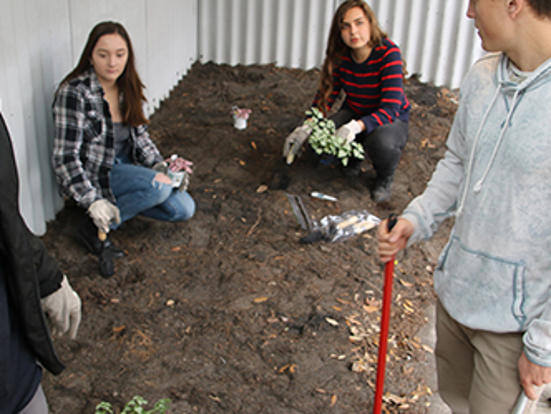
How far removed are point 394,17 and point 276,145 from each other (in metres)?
2.27

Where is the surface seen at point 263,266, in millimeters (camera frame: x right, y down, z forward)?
(-82, 384, 4847)

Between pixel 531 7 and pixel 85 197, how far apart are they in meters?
2.97

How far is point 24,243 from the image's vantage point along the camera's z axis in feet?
6.94

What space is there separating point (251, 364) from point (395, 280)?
4.39 ft

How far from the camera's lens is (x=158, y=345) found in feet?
13.3

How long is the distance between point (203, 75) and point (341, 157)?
280 centimetres

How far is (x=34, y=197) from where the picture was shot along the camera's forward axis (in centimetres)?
467

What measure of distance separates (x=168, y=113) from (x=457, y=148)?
458 centimetres

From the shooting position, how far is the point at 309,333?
4242mm

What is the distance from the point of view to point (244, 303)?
4.46 metres

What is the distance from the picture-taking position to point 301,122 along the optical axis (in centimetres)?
692

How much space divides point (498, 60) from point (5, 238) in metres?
1.59

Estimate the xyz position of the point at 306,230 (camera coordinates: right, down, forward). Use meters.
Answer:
(0.21, 0.16, 5.29)

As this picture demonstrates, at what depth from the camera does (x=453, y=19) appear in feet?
25.6

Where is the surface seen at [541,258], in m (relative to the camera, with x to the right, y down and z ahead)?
(0.78, 0.15, 2.32)

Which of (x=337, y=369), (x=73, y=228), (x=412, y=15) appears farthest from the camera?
(x=412, y=15)

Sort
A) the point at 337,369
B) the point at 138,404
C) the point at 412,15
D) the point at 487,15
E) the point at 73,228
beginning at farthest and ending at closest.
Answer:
the point at 412,15, the point at 73,228, the point at 337,369, the point at 138,404, the point at 487,15

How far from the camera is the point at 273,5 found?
26.1ft

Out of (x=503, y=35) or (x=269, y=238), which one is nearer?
(x=503, y=35)

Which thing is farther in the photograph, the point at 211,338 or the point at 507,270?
the point at 211,338

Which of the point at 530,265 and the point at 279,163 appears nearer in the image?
the point at 530,265

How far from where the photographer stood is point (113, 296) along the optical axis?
4389 mm
